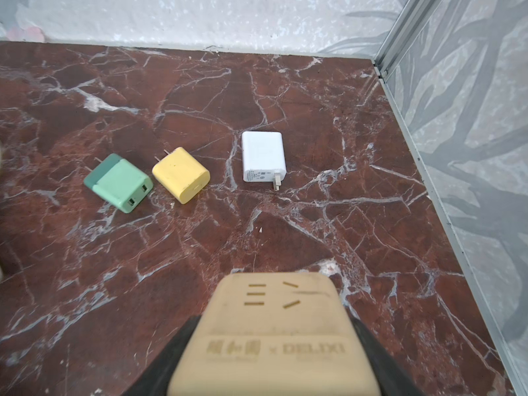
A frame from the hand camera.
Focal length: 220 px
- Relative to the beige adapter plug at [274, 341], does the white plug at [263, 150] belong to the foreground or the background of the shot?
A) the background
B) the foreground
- A)
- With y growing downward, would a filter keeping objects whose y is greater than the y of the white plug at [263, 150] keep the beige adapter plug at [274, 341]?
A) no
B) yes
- B)
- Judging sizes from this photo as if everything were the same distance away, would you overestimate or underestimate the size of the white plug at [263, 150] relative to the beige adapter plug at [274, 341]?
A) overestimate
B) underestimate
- B)
